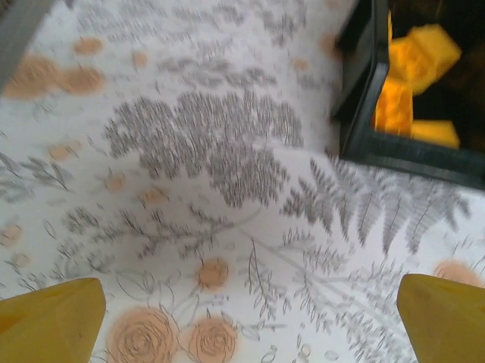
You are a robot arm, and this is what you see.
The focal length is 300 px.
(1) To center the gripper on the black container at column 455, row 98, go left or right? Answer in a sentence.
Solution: The black container at column 455, row 98 lies to the gripper's right.
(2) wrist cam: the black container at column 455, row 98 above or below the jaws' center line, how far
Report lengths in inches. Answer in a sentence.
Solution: In the end effector frame, the vertical misalignment between the approach axis and the black container at column 455, row 98 is 0.9 in up.
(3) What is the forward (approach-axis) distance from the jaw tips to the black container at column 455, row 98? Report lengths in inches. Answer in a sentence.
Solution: Only counting the approach direction, the black container at column 455, row 98 is forward of the fingertip plane by 8.2 in.
